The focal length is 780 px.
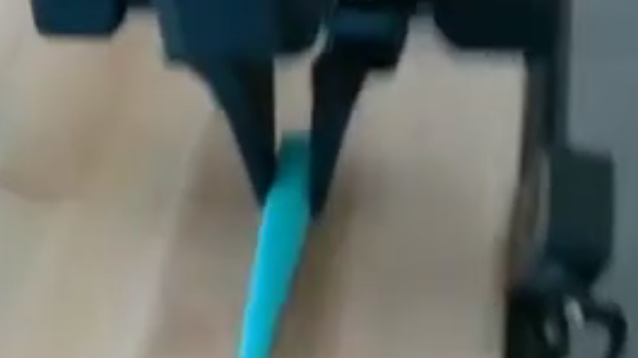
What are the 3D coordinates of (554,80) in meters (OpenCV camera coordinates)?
(0.111, -0.045, 0.385)

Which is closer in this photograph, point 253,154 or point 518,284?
point 518,284

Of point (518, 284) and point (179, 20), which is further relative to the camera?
point (518, 284)

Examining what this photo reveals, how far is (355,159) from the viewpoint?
35.8cm

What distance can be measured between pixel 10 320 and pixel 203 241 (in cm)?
8.7

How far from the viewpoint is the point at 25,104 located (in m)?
0.37

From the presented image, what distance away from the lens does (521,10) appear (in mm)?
266

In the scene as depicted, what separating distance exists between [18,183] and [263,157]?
0.12 meters

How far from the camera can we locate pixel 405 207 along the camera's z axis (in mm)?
345

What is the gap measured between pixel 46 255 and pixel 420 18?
18.2cm

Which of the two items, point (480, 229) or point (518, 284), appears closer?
point (518, 284)

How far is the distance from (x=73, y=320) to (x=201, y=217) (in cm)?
7.0

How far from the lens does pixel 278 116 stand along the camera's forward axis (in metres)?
0.37

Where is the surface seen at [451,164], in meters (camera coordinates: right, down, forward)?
(0.059, -0.005, 0.358)

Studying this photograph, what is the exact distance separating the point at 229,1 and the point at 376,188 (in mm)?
143

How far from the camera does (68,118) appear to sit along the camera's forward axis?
369mm

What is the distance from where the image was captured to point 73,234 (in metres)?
0.34

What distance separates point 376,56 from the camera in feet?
0.96

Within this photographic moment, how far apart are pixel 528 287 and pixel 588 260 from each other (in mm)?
24

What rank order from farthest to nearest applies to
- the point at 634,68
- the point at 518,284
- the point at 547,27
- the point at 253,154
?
1. the point at 634,68
2. the point at 253,154
3. the point at 518,284
4. the point at 547,27

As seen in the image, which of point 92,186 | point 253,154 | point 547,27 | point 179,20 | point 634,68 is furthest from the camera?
point 634,68

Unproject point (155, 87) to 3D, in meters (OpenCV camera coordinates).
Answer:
(-0.079, -0.043, 0.380)

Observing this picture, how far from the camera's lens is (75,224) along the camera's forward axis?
33.7 cm
